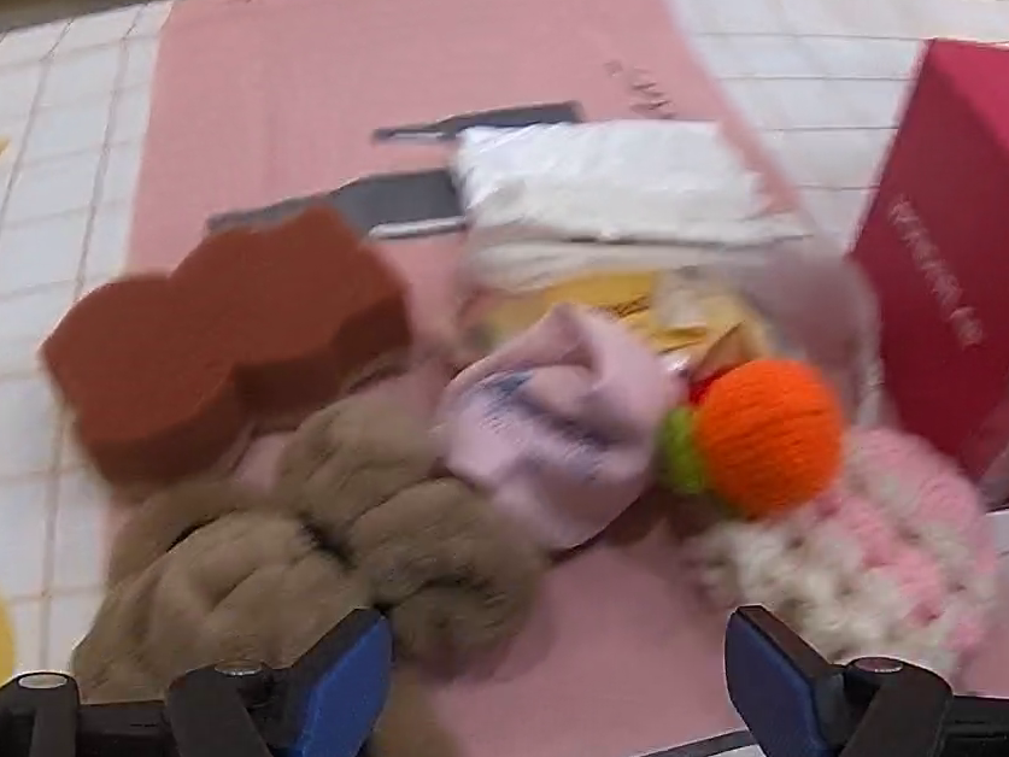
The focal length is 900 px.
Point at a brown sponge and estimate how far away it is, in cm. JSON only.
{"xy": [267, 323], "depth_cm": 27.9}
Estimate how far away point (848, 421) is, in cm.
31.5
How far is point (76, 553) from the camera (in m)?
0.261
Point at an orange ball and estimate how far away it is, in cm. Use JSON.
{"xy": [769, 427], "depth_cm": 23.2}
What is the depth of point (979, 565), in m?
0.251
